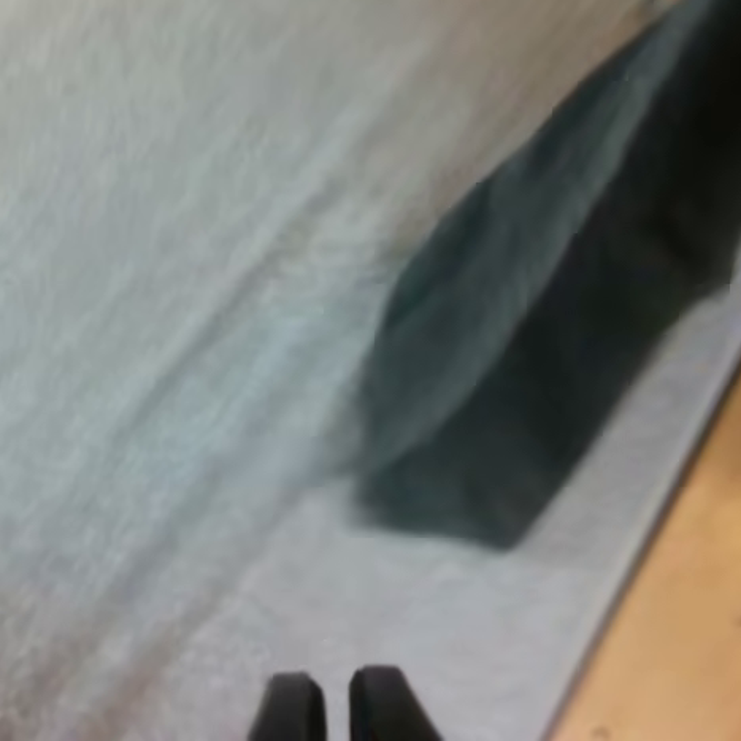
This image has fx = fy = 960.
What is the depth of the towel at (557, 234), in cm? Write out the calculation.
True size ≈ 10.6 cm
Opposite edges: (487, 177), (671, 326)
Apparent size = √((671 − 487)² + (326 − 177)²) = 237 px
Distance = focal length × true size ÷ apparent size = 960 × 10.6 ÷ 237 = 42.9 cm
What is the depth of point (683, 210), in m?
0.453
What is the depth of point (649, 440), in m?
0.419
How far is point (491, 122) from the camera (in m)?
0.450
